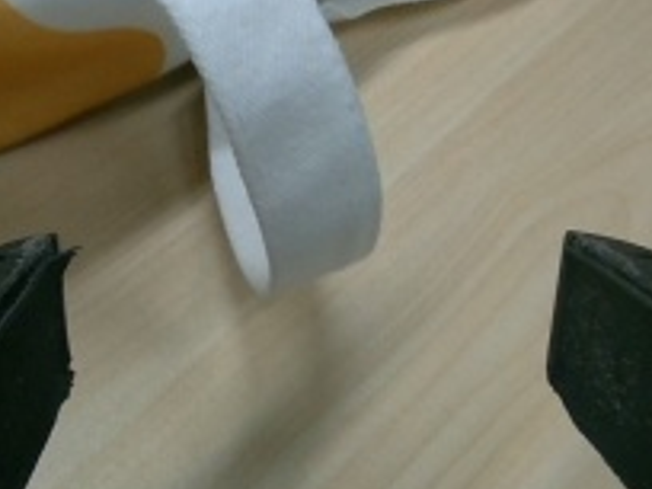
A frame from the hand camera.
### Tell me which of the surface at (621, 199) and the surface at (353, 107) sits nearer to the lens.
the surface at (353, 107)

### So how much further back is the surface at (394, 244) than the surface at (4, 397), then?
10.8 cm

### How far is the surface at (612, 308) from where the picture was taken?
9.0 cm

